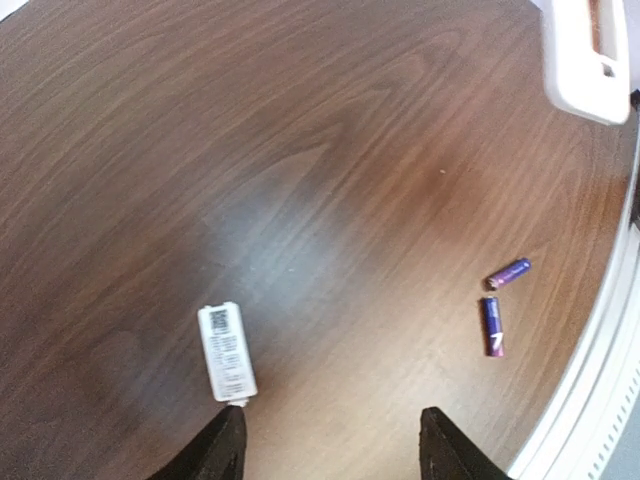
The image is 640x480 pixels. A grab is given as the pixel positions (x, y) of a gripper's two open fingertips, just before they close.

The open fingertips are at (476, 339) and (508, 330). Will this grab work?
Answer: Yes

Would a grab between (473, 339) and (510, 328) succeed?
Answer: Yes

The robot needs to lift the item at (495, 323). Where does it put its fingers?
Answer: [[472, 328], [508, 315]]

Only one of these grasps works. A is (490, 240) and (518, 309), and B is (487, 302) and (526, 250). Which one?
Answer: A

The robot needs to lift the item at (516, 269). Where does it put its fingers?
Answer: [[498, 254], [515, 293]]

